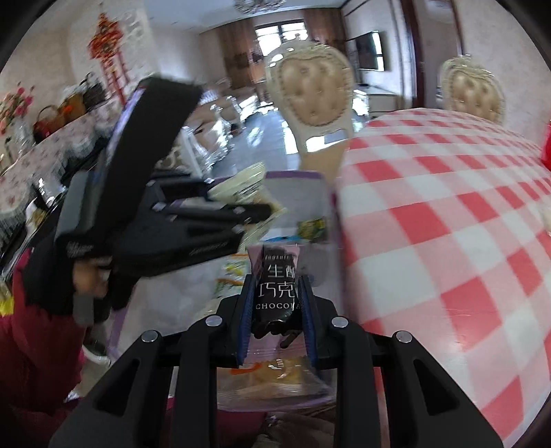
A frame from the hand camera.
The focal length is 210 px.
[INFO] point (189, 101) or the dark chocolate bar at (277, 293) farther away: the dark chocolate bar at (277, 293)
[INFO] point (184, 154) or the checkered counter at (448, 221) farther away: point (184, 154)
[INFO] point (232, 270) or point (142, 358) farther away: point (232, 270)
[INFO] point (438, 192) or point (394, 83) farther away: point (394, 83)
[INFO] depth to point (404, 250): 16.9 cm
